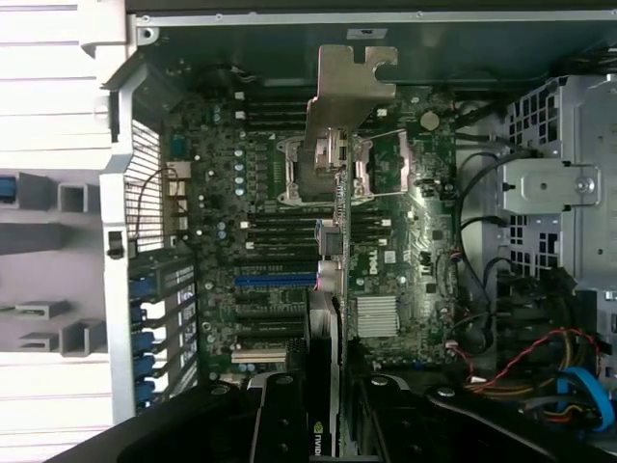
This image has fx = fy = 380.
- How far is the silvery metal bracket at pixel (x=347, y=92) located from the motherboard at pixel (x=251, y=193)? Tell me briefly.
- That's roughly 30.8 cm.
- Farther one, the silvery metal bracket at pixel (x=347, y=92) or the motherboard at pixel (x=251, y=193)? Tell me briefly.
- The motherboard is deeper.
- Camera-to-point at (x=86, y=248) range? Tell me briefly.
- 42.5 cm from the camera.
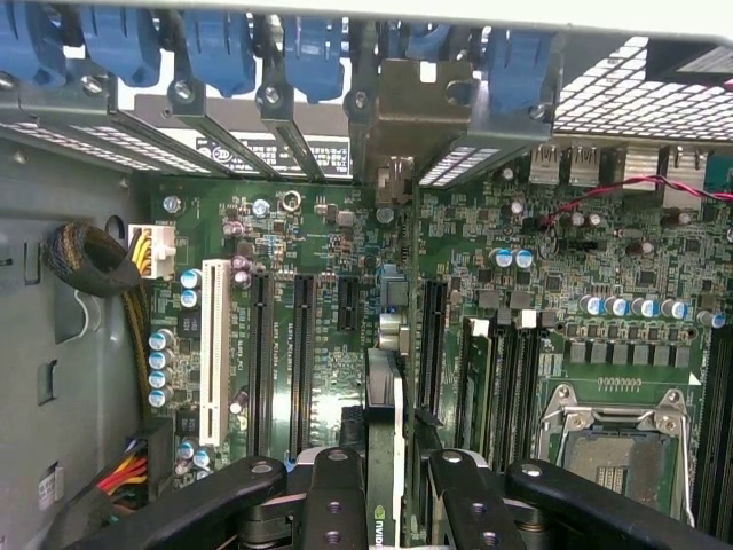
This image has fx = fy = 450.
- How far is the point at (x=326, y=281) located from the point at (x=300, y=138)? Tell me briefly.
- That's roughly 9.7 cm.
- Farther one, the metal bracket at pixel (x=423, y=110) or the motherboard at pixel (x=551, y=262)? Tell me briefly.
- The motherboard is deeper.
- Camera-to-point at (x=326, y=281) range? Tell me briefly.
- 21.5 cm from the camera.
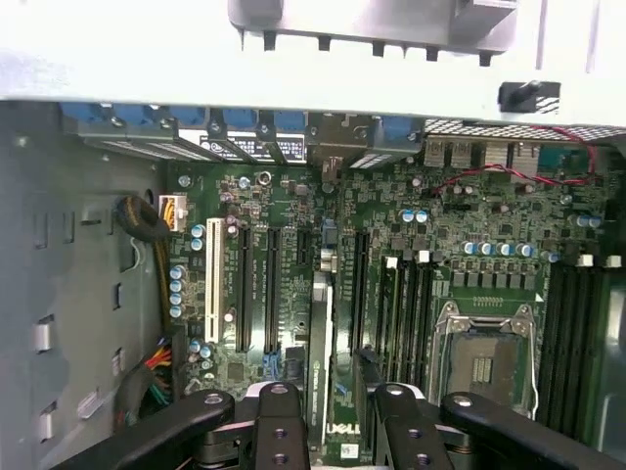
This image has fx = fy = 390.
- How far is the empty processor socket at pixel (x=485, y=356) located from the blue-latched bracket openings at pixel (x=245, y=123)? Tell me briefly.
- That's roughly 24.2 cm.
- Farther one, the point at (x=254, y=299) or the blue-latched bracket openings at pixel (x=245, y=123)? Tell me briefly.
- The point at (x=254, y=299) is deeper.
- Camera-to-empty processor socket at pixel (x=485, y=356) range? Tell me briefly.
- 28.2 cm from the camera.
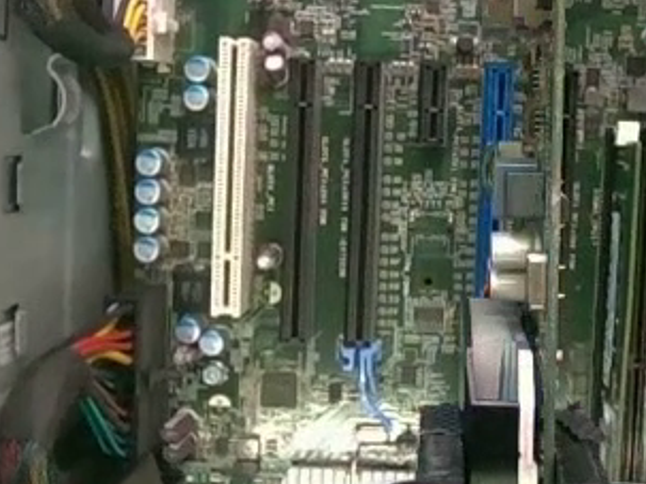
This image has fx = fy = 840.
- How far is the point at (x=320, y=369) located from the point at (x=320, y=425)? Tell me briefly.
- That's roughly 1.8 cm.
- Farther one, the point at (x=26, y=156) or the point at (x=308, y=143)? Tell me briefly.
- The point at (x=308, y=143) is deeper.
- Camera-to-point at (x=286, y=178) range? Tell me briefly.
- 27.3 cm from the camera.
